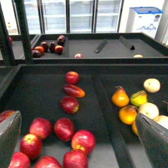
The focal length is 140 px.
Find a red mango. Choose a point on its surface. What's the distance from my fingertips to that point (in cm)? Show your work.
Where the fingertips would meet: at (77, 116), depth ≈ 10.0 cm
Red mango: at (73, 90), depth ≈ 76.0 cm
Forward = object depth − fingertip depth = 76.0 − 10.0 = 66.0 cm
Right of the fingertips ≈ 3.0 cm
Down from the fingertips ≈ 0.6 cm
Distance = √(forward² + right² + down²) = √(66.0² + 3.0² + 0.6²) = 66.1 cm
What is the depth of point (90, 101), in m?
0.740
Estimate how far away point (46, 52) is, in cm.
130.7
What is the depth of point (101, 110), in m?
0.686
